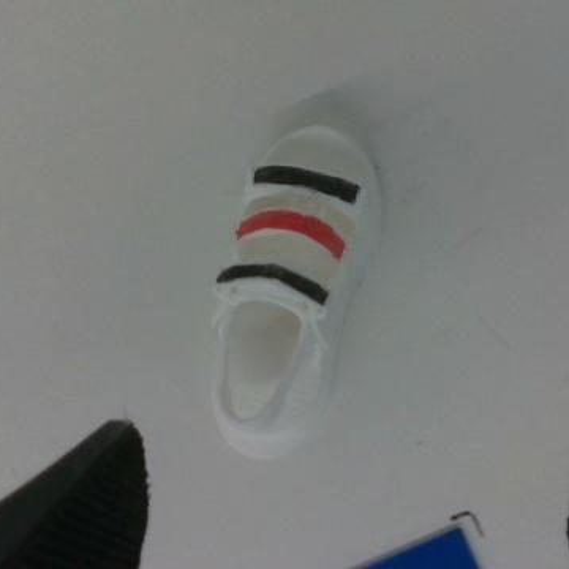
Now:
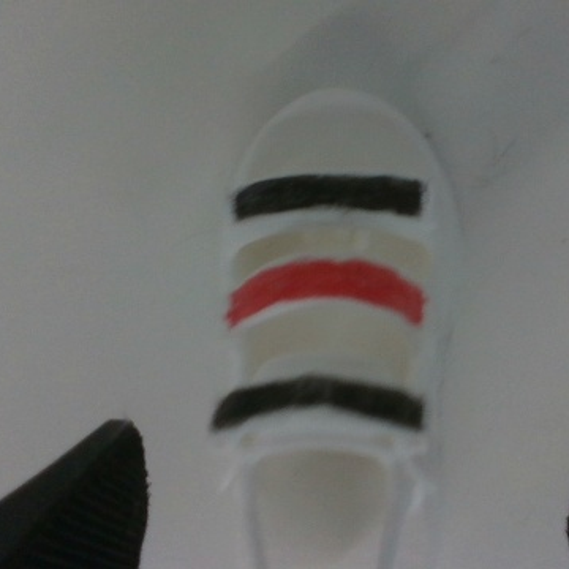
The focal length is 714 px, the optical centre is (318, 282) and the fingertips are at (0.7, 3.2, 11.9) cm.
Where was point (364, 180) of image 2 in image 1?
[328, 178]
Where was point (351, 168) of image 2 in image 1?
[323, 170]
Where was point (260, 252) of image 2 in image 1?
[263, 203]
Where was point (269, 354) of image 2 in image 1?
[255, 253]
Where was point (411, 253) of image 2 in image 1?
[346, 224]
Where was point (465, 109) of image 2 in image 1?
[401, 158]
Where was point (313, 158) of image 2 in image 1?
[304, 161]
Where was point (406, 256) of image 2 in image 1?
[342, 224]
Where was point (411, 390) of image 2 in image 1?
[324, 286]
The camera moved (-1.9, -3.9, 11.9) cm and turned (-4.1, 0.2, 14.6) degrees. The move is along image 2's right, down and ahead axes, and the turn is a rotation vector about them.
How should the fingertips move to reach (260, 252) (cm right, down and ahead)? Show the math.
Match in image 1: (263, 203)
Lens distortion: small
Corrected for the turn = (263, 203) rotated by (4.1, -0.2, -14.6) degrees = (235, 168)
Shift in y = 168 - 252 = -84 px
Pixels from centre = 168 - 282 = -114 px
Depth = (focal length * move down - pixels from centre * move ahead) / shift = (714 * (-3.9) - (-114) * 11.9) / (-84) = (-2784.6 - (-1356.6)) / (-84) = -1428 / (-84) = 17.0 cm
Right of the camera = (x - centre x) * depth / focal length = (260 - 318) * 17.0 / 714 = -1.4 cm
Down from the camera = (y - centre y) * depth / focal length = (252 - 282) * 17.0 / 714 = -0.7 cm
From the fingertips = (right, down, depth) - fingertips = (-1.4, -0.7, 17.0) - (0.7, 3.2, 11.9) = (-2.1, -3.9, 5.1) cm
Between the fingers? no
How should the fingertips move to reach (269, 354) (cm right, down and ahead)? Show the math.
Match in image 1: (255, 253)
Lens distortion: small
Corrected for the turn = (255, 253) rotated by (4.1, -0.2, -14.6) degrees = (240, 219)
Shift in y = 219 - 354 = -135 px
Pixels from centre = 219 - 282 = -63 px
Depth = (focal length * move down - pixels from centre * move ahead) / shift = (714 * (-3.9) - (-63) * 11.9) / (-135) = (-2784.6 - (-749.7)) / (-135) = -2034.9 / (-135) = 15.1 cm
Right of the camera = (x - centre x) * depth / focal length = (269 - 318) * 15.1 / 714 = -1.0 cm
Down from the camera = (y - centre y) * depth / focal length = (354 - 282) * 15.1 / 714 = 1.5 cm
From the fingertips = (right, down, depth) - fingertips = (-1.0, 1.5, 15.1) - (0.7, 3.2, 11.9) = (-1.7, -1.7, 3.2) cm
Between the fingers? no
